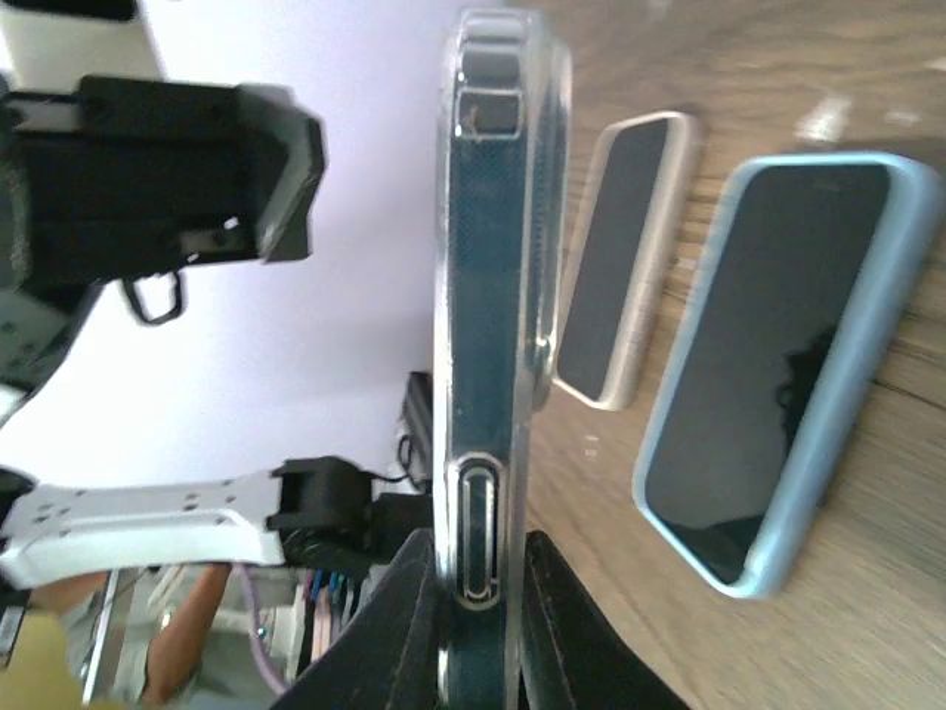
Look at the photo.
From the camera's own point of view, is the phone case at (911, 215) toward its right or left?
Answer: right
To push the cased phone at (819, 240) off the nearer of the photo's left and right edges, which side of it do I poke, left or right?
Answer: left
